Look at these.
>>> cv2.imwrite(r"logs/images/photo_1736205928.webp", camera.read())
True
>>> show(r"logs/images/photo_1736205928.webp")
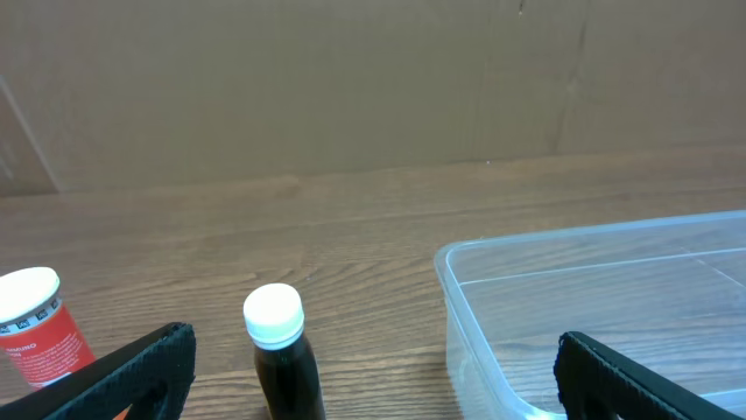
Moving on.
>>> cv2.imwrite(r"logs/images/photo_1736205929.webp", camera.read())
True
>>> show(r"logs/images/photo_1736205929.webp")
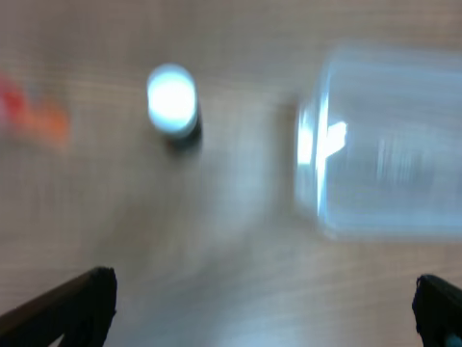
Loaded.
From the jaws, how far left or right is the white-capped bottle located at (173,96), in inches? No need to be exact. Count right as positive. -2
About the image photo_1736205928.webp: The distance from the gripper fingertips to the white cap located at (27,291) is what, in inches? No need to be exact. 7
